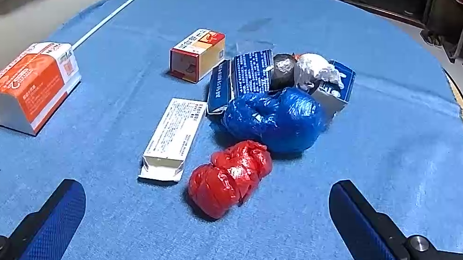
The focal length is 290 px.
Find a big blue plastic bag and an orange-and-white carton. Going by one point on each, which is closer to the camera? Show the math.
Big blue plastic bag: pixel (288, 122), depth ≈ 27.4 cm
Orange-and-white carton: pixel (23, 96), depth ≈ 31.2 cm
Depths: 27.4 < 31.2
Closer: big blue plastic bag
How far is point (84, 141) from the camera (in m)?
0.335
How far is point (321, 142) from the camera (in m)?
0.316
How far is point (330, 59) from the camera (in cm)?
46.2
